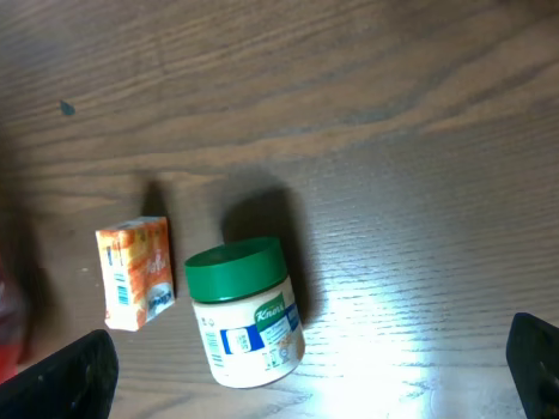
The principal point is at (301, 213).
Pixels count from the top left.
In the camera's frame, with x forward, y left, z up, what is the (x, y, z) position of the orange packet in cm? -> (27.5, 11.9, -2.1)
Find the jar in the camera frame (x forward, y left, z up) and report its coordinates in cm. -> (23.1, 3.8, -3.7)
